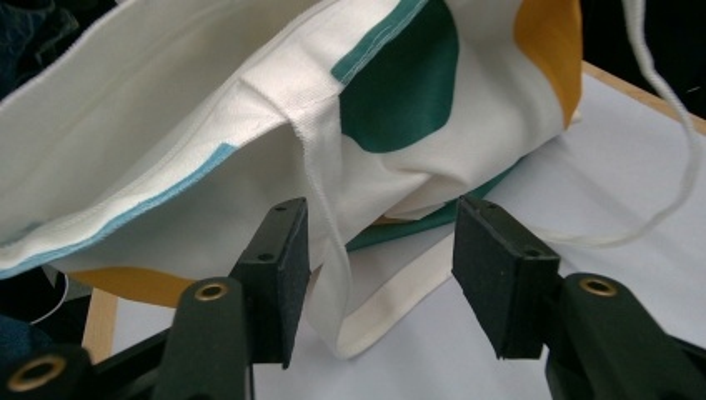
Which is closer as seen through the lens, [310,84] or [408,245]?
[310,84]

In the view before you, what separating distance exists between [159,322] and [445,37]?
244mm

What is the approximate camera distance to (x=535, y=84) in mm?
242

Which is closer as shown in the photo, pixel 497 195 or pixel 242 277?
pixel 242 277

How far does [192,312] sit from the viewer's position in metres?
0.063

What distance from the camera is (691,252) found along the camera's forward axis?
24.6 cm

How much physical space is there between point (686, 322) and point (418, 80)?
0.212 meters

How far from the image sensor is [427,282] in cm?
23.9

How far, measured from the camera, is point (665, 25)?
3.858ft

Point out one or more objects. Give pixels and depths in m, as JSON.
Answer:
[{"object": "bag", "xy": [252, 100], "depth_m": 0.112}]

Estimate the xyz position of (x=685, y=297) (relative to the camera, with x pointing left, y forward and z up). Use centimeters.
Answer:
(-20.6, 22.3, -6.1)

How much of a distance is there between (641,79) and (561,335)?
164.7 cm

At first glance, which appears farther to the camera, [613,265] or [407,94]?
[613,265]

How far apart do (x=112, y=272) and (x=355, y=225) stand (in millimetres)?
118

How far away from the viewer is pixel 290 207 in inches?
4.12

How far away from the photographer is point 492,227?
8.5 centimetres

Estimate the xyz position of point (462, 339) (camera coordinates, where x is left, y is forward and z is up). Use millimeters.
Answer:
(-65, 212, -82)

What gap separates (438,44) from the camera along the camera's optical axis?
20.1cm
